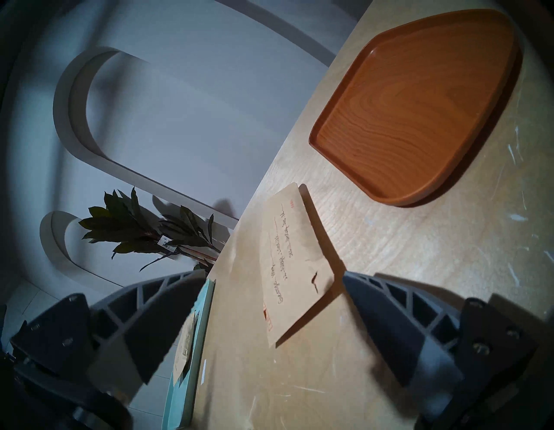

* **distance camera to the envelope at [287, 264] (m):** 0.18
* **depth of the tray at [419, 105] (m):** 0.14
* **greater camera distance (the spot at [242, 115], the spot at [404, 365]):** spot at [242, 115]
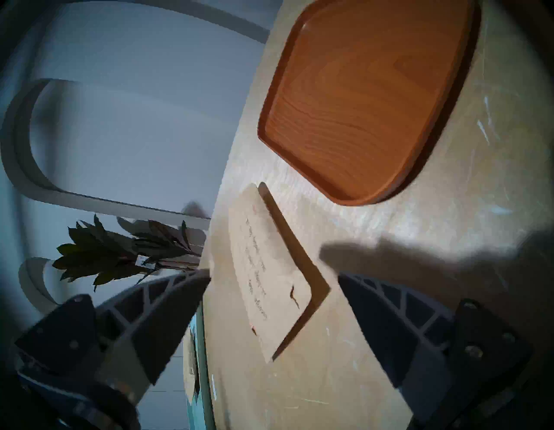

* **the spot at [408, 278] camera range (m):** 0.09
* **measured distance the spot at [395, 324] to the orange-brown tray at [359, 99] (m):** 0.13
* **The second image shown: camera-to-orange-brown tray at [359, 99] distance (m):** 0.13
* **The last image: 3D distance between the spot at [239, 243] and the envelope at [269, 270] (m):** 0.07
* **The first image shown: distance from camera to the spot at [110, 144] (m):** 1.44
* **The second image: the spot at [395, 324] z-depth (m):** 0.07
